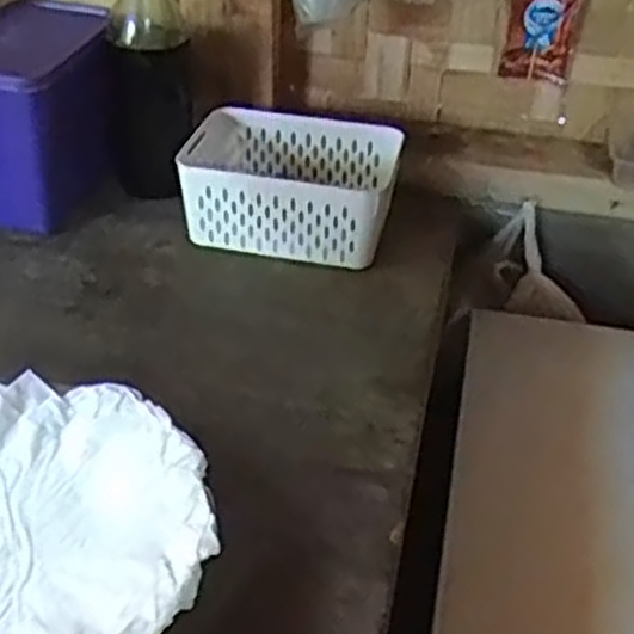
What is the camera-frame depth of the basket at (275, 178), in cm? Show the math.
Edges: (174, 160), (394, 192)
Real size across the view ≈ 22.6 cm
Apparent size = sqrt((394 - 174)^2 + (192 - 160)^2) = 222 px
Focal length ≈ 920 px
Depth = focal length * real size / apparent size = 920 * 22.6 / 222 = 93.7 cm
